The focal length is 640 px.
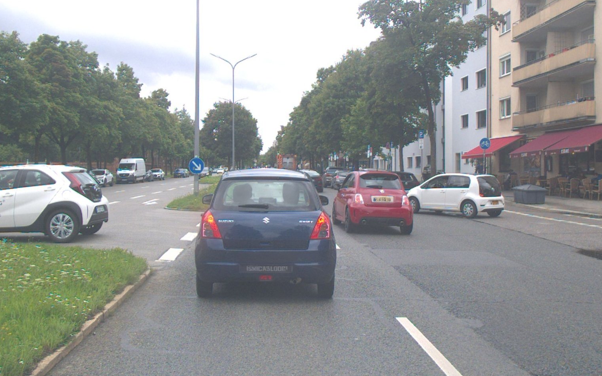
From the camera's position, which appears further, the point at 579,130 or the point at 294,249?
the point at 579,130

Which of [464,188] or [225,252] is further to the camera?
[464,188]

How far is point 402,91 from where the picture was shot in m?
33.5

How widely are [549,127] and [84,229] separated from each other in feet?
102

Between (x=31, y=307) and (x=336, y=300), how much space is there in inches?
130

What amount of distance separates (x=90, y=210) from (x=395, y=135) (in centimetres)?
2888

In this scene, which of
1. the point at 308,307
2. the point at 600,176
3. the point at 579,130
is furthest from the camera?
the point at 579,130

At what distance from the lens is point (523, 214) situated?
2288cm

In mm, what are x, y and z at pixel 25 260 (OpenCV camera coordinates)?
(-3447, 868, 7957)

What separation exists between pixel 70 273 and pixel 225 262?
164 cm

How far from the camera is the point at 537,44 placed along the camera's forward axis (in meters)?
41.0

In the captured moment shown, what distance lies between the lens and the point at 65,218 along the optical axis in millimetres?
12554

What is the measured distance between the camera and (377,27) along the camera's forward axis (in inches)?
1298

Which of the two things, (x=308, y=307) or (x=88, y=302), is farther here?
(x=308, y=307)

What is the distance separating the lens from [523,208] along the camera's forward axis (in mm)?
26309

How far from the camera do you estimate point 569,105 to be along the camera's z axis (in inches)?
1331

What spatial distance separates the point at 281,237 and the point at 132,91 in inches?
2809

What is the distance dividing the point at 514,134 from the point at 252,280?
37.6 metres

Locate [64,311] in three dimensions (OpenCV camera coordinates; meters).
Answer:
(-2.06, 1.03, 5.59)

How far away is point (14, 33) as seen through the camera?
128 feet

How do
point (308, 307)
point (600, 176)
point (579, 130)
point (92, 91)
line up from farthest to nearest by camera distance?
point (92, 91) > point (579, 130) > point (600, 176) > point (308, 307)

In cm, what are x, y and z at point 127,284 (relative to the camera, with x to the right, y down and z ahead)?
(-205, 109, 757)

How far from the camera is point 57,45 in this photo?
47.6 m
